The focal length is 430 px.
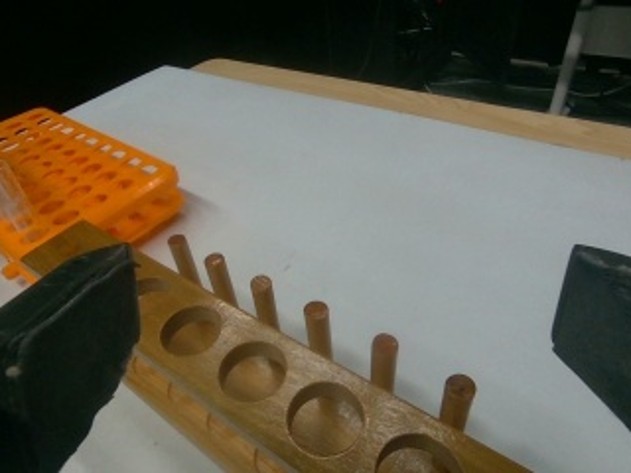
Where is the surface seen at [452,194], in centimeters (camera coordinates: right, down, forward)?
(10.8, -3.4, 34.3)

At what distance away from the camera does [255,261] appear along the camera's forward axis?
30.6 centimetres

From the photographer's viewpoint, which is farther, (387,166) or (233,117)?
(233,117)

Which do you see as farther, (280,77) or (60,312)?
(280,77)

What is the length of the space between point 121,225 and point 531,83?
2.01 metres

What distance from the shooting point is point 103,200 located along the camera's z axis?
306 mm

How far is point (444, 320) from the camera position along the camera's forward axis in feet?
0.83

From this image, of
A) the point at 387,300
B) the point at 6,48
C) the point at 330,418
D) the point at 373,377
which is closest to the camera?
the point at 330,418

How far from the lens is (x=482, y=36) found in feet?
5.66

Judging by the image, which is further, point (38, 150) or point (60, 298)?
point (38, 150)

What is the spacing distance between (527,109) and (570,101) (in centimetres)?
16.8

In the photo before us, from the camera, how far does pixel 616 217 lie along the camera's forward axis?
305 mm

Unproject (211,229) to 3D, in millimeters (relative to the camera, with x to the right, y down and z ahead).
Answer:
(-82, -5, 337)

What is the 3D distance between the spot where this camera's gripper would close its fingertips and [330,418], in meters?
0.06

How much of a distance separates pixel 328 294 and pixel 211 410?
0.476ft

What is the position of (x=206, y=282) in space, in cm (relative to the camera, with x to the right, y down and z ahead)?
(-7.6, 3.2, 29.3)

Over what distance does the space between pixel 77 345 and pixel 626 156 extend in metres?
0.46

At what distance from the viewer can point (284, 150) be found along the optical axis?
41.8cm

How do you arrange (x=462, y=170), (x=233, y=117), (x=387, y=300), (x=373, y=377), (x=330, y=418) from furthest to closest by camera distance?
(x=233, y=117) > (x=462, y=170) > (x=387, y=300) > (x=373, y=377) > (x=330, y=418)

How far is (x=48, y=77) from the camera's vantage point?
100.9cm

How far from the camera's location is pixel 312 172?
386 millimetres

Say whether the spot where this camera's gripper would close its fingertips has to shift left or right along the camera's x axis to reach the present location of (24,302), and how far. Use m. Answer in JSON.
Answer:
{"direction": "left", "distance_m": 0.048}

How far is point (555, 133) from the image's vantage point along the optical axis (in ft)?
1.42

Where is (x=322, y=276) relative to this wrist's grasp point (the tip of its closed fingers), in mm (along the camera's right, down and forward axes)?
(-1, 21, 175)

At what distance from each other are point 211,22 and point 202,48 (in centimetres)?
10.1

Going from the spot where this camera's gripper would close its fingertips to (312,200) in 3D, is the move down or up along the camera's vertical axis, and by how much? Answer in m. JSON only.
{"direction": "up", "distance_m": 0.036}

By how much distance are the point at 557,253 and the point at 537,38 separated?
6.532 feet
